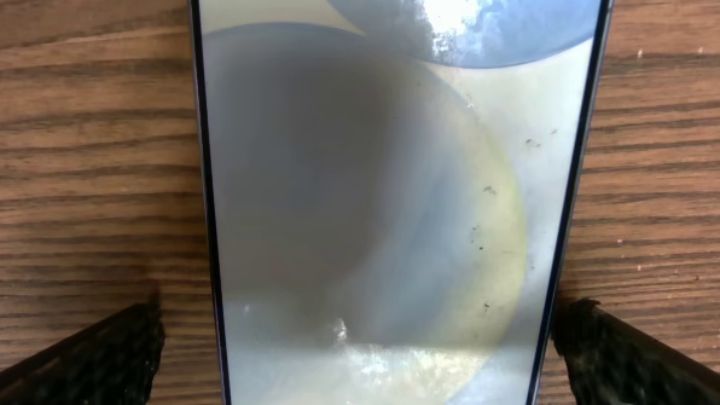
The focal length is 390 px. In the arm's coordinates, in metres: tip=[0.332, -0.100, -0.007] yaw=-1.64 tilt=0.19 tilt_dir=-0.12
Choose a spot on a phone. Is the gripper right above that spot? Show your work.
Phone: pixel (396, 82)
Going straight down, the gripper lands at: (343, 327)
Gap right in the image: about 0.010 m
Gap up in the image: about 0.057 m
Image right, in the arm's axes = (cos(yaw), sin(yaw)) = (cos(-1.64), sin(-1.64)) = (-0.069, -0.998)
Image up, in the arm's axes = (-sin(yaw), cos(yaw)) = (0.998, -0.069)
Move = gap right * image right + gap up * image up = 0.010 * (-0.069, -0.998) + 0.057 * (0.998, -0.069) = (0.056, -0.014) m
Target = tip + move = (0.332, -0.100) + (0.056, -0.014) = (0.388, -0.114) m
Distance to move = sqrt(0.056^2 + (-0.014)^2) = 0.058 m
Lined up (within 0.02 m)? 0.058 >= 0.02, so no
